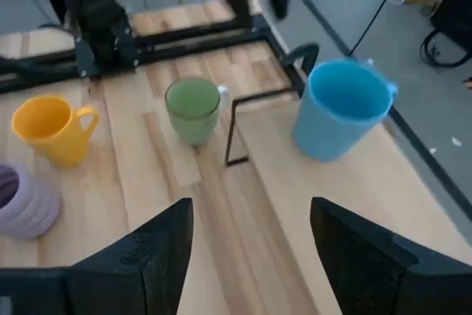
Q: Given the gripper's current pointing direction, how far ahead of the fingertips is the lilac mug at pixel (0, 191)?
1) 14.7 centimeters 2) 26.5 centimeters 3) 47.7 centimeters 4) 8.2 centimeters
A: 2) 26.5 centimeters
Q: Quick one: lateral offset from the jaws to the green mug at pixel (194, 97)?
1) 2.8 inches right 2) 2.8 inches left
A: 2) 2.8 inches left
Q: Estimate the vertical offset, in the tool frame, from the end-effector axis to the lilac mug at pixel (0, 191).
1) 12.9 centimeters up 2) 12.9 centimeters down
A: 2) 12.9 centimeters down
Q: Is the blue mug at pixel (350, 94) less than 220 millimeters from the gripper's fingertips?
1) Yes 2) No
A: 2) No
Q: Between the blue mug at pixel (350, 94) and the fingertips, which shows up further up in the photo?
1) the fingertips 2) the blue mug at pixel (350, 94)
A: 2) the blue mug at pixel (350, 94)
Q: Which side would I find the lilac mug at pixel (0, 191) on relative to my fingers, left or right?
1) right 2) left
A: 2) left
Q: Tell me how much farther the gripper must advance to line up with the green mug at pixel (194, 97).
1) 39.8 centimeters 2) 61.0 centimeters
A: 1) 39.8 centimeters
